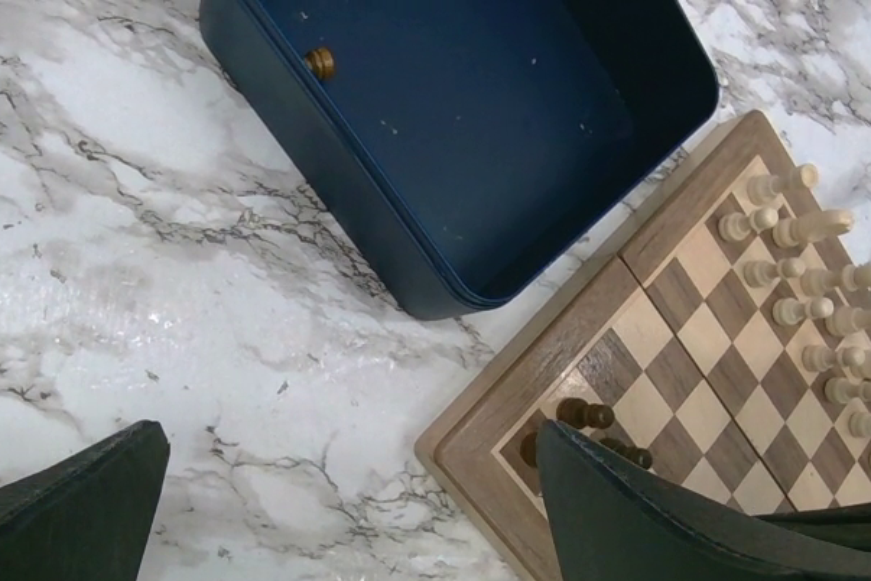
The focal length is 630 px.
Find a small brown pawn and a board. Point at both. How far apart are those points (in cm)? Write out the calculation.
Small brown pawn: at (601, 418), depth ≈ 28.0 cm
Board: at (656, 340), depth ≈ 32.6 cm
Offset in the image plane ≈ 5.8 cm
Depth offset = 32.6 - 28.0 = 4.6 cm
Straight-line distance = √(offset in the image plane² + depth offset²) = √(5.8² + 4.6²) = 7.4 cm
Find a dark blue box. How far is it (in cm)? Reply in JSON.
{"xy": [499, 112], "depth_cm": 32.5}
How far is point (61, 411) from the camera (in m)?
0.249
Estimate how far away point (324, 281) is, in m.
0.290
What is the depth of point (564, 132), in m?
0.339
